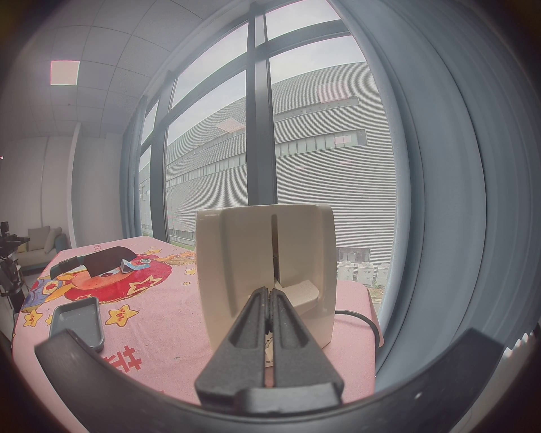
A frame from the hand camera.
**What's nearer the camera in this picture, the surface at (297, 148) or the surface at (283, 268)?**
The surface at (283, 268).

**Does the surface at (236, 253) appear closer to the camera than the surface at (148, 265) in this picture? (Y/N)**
Y.

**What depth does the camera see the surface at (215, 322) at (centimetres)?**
8.9 cm.

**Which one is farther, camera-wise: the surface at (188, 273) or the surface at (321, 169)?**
The surface at (321, 169).

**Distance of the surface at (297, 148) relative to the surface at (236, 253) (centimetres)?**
64.3 cm.

